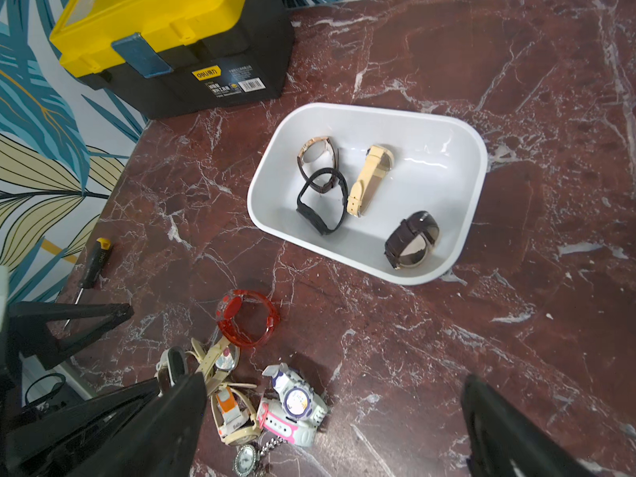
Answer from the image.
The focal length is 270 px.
- If the photo were flipped upside down, which of the dark brown watch @ 411,239 or the gold-cased watch @ 316,151 would end up nearer the top edge?
- the dark brown watch
- Does the gold-cased watch @ 316,151 fail to be nearer the lens than the dark brown watch @ 411,239?
- yes
- Picture a shutter sliding up over the image from the bottom. Which gets covered first: the dark brown watch @ 411,239 or the gold-cased watch @ 316,151?
- the dark brown watch
